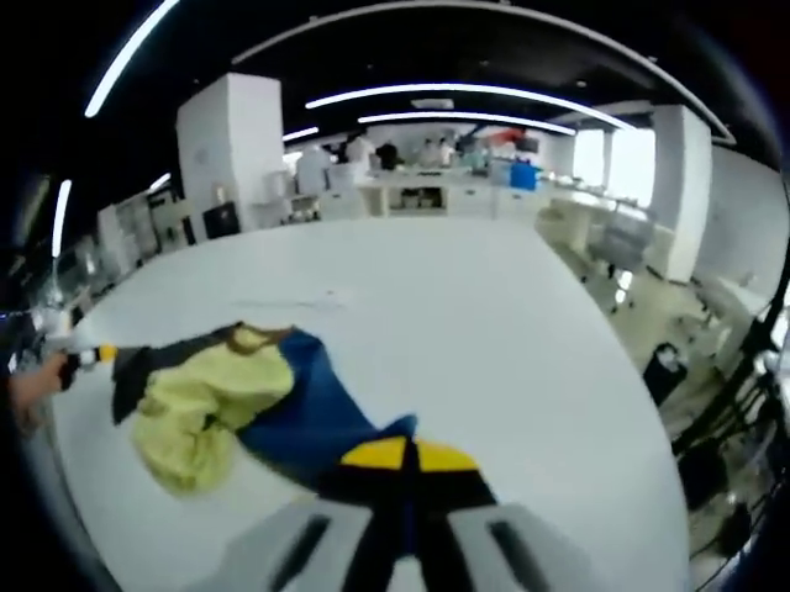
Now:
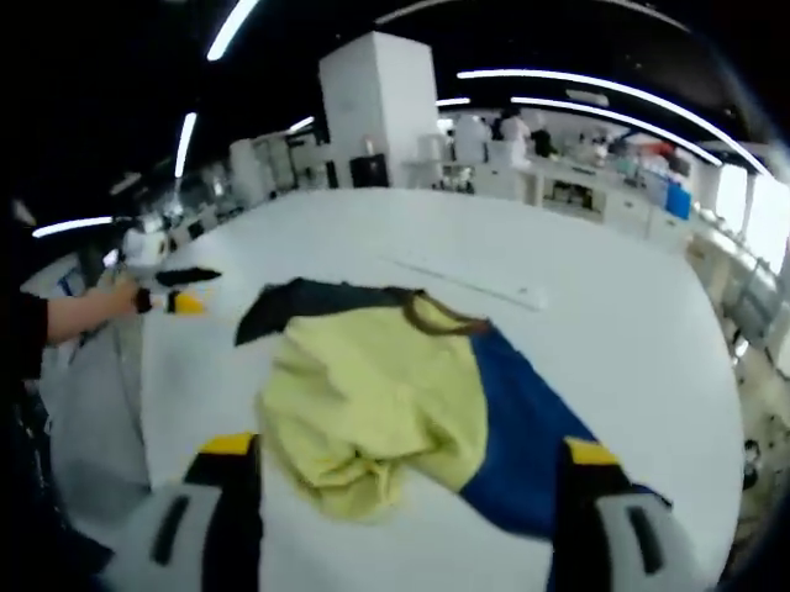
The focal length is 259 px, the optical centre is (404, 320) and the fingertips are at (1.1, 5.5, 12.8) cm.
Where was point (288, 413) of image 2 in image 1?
[150, 444]
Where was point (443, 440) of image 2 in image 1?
[255, 429]
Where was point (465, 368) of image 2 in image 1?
[274, 368]
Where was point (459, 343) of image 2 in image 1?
[270, 352]
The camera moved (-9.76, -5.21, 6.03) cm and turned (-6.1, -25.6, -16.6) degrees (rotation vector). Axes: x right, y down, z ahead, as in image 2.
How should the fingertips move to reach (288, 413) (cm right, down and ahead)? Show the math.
Same point in image 1: (150, 444)
Lens distortion: large, but it mostly cancels out here
With the camera's turn undone = (150, 444) rotated by (6.1, 25.6, 16.6) degrees = (305, 344)
Disparity in y = 344 - 413 = -69 px
Pixels from centre = 344 - 320 = 24 px
Depth = (focal length * move down - pixels from centre * move ahead) / disparity = (259 * (-5.21) - 24 * 6.03) / (-69) = (-1349.39 - 144.72) / (-69) = -1494.11 / (-69) = 21.7 cm
Right of the camera: about -11.0 cm
Down from the camera: about 8.9 cm
Offset = (right, down, depth) - fingertips = (-11.0, 8.9, 21.7) - (1.1, 5.5, 12.8) = (-12.1, 3.4, 8.9) cm
Is that point where the fingertips would close? no
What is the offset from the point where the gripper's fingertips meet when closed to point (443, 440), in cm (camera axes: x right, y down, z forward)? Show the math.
Same point in image 1: (255, 429)
Lens distortion: large, but it mostly cancels out here
With the camera's turn undone = (255, 429) rotated by (6.1, 25.6, 16.6) degrees = (369, 361)
Disparity in y = 361 - 440 = -79 px
Pixels from centre = 361 - 320 = 41 px
Depth = (focal length * move down - pixels from centre * move ahead) / disparity = (259 * (-5.21) - 41 * 6.03) / (-79) = (-1349.39 - 247.23) / (-79) = -1596.62 / (-79) = 20.2 cm
Right of the camera: about 3.3 cm
Down from the camera: about 10.2 cm
Offset = (right, down, depth) - fingertips = (3.3, 10.2, 20.2) - (1.1, 5.5, 12.8) = (2.2, 4.7, 7.4) cm
Is that point where the fingertips would close? no
